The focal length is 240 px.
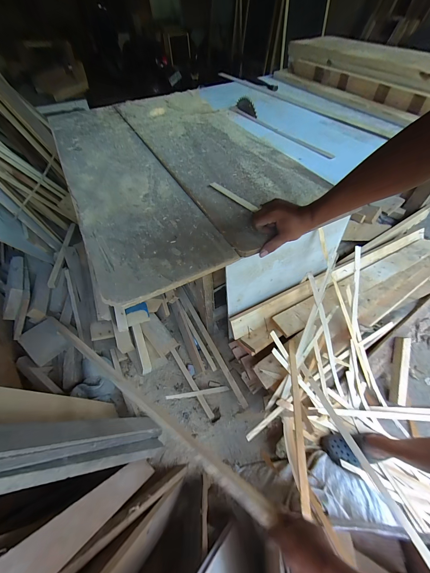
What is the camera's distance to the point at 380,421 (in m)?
0.97

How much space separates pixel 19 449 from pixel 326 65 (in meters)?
1.79

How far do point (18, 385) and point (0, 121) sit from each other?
173.6cm

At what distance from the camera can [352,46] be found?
1096 mm

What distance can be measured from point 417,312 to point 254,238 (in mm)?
1183

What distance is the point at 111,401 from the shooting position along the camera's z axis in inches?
41.85

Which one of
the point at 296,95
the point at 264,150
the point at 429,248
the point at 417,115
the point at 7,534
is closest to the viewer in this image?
the point at 7,534

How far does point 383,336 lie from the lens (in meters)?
1.10

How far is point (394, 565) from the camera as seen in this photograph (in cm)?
61.3

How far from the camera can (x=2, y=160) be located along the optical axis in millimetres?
1280

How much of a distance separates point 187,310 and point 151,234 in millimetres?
773

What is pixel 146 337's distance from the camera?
1071mm

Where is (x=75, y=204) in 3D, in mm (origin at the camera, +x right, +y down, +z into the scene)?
(-351, -205, 593)

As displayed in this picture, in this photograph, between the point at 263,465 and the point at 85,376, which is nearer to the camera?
the point at 263,465

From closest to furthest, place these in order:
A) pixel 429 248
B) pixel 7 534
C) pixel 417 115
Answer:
pixel 7 534 → pixel 417 115 → pixel 429 248

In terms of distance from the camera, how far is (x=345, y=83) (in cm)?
101.4

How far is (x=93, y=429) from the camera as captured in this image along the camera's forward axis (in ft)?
2.13

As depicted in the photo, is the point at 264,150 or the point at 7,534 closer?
the point at 7,534

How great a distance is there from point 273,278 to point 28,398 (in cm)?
88.3

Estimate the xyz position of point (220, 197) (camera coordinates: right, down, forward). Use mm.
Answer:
(14, -217, 573)

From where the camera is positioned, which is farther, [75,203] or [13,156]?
[13,156]

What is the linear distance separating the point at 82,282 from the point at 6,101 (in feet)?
3.13

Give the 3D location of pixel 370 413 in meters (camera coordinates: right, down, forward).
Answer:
(0.639, 0.520, 0.967)
